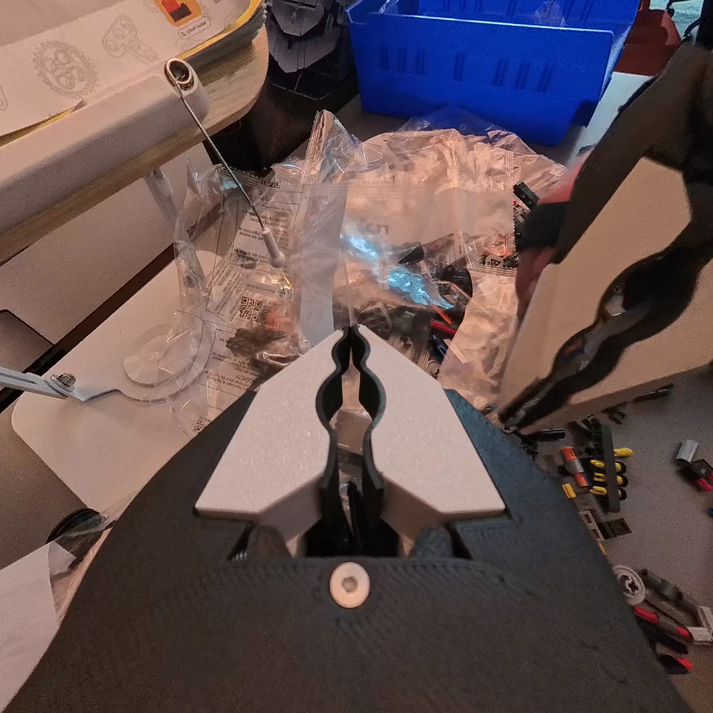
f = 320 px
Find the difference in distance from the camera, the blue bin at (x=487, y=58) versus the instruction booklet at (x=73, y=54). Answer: Around 22 cm, I think.
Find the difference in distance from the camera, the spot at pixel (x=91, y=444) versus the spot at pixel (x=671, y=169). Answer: Around 14 cm, I think.
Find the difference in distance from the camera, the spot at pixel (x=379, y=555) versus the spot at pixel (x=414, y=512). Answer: Around 13 cm, I think.
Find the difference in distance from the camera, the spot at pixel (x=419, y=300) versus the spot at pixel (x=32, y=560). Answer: Around 9 cm, I think.
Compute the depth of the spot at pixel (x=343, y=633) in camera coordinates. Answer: Somewhere near 4 cm.
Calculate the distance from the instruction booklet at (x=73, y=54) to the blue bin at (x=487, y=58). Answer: Around 38 cm.
